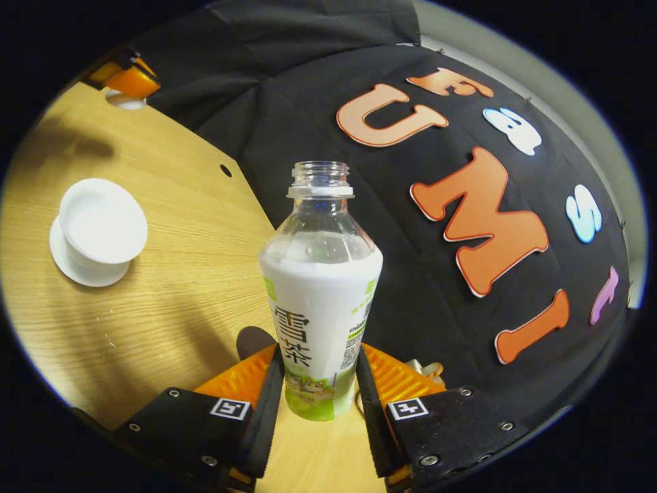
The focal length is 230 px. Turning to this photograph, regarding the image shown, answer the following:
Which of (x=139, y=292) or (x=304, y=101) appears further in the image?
(x=304, y=101)

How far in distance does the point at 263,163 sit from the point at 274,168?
0.174 ft

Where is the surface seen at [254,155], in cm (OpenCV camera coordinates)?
(-24.2, -34.4, 65.0)

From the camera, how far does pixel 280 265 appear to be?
8.2 centimetres

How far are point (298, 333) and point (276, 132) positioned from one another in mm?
737

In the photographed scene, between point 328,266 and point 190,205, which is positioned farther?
point 190,205

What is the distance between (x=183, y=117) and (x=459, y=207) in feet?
3.239

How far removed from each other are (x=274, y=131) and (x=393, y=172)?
16.57 inches

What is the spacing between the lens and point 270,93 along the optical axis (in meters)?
0.602

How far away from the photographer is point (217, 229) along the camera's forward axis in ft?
1.188

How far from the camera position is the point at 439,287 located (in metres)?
0.490

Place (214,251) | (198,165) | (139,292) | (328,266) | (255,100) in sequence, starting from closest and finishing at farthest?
(328,266)
(139,292)
(214,251)
(198,165)
(255,100)

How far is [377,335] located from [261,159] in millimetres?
687

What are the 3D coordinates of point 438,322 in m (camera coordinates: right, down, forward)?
(0.281, 0.216, 0.482)

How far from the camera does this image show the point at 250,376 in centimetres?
9.6

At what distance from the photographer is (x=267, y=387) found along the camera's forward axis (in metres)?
0.087

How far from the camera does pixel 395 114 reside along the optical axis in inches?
21.70

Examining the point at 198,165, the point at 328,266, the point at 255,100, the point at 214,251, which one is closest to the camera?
the point at 328,266

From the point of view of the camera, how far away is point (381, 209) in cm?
54.4

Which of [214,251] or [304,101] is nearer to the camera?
[214,251]

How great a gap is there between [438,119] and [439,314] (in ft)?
2.112

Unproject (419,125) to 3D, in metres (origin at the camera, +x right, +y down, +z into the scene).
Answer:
(0.277, -0.410, 0.530)

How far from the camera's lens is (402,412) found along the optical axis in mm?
59
